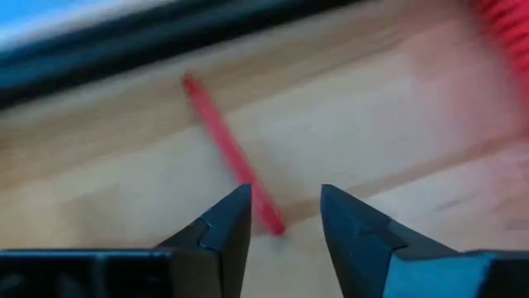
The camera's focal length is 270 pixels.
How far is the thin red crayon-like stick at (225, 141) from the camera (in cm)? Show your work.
Physical size ≈ 9.2 cm
Edge pixels: (185, 74), (281, 234)
Size in the image = sqrt((281 - 185)^2 + (234 - 74)^2) = 187 px
Depth = focal length * physical size / size in the image = 270 * 9.2 / 187 = 13.3 cm
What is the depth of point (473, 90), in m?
0.14
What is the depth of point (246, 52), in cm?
13.9
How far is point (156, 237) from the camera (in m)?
0.12
